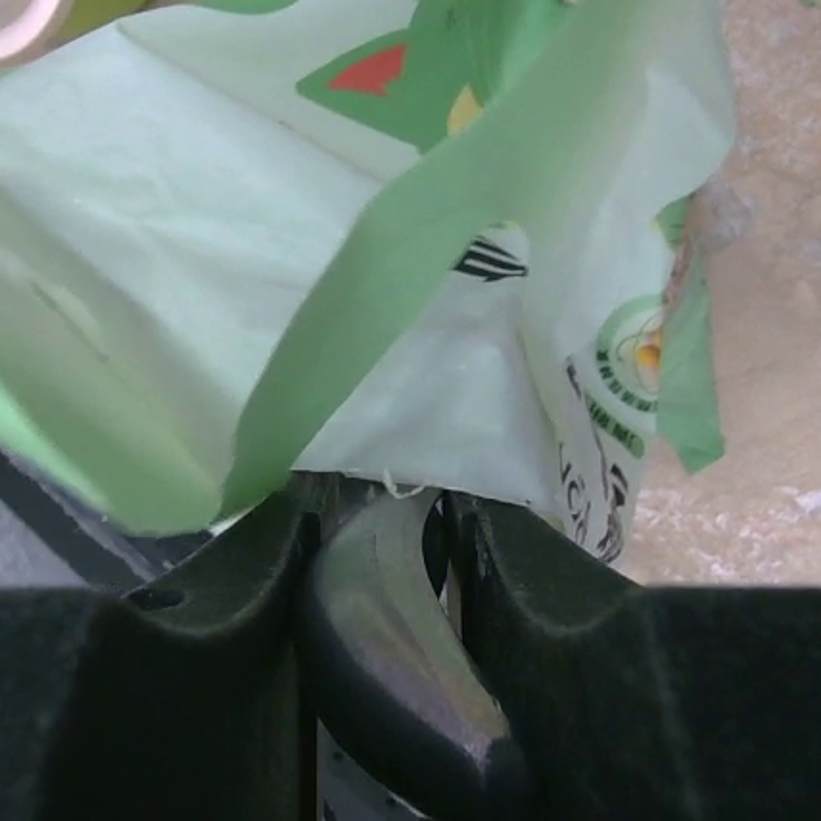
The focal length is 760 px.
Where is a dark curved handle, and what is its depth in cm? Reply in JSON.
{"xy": [399, 697], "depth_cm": 6.9}
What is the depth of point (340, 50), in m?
0.20
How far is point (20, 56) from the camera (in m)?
0.34
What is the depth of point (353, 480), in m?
0.12
